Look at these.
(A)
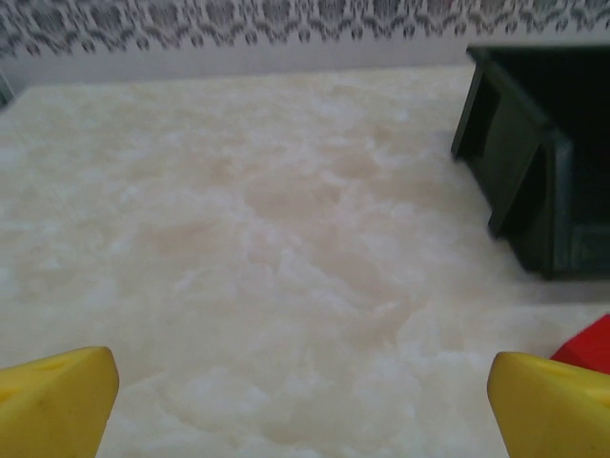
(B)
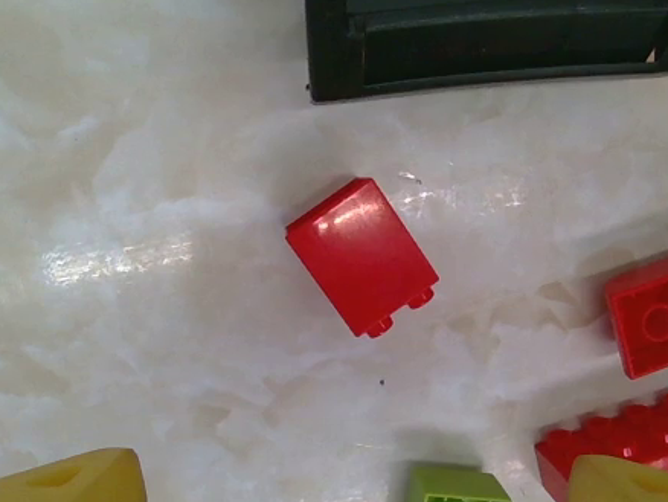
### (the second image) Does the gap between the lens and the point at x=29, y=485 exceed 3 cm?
Yes

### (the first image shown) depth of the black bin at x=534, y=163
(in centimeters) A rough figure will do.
19

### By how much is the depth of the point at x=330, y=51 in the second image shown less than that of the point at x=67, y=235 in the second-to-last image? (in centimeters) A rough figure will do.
9

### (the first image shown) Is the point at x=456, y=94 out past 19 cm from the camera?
Yes

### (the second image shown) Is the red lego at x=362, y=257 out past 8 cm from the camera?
Yes

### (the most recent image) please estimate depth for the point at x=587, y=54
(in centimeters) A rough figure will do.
18

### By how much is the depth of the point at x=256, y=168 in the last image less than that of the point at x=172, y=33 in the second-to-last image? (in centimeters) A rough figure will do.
20

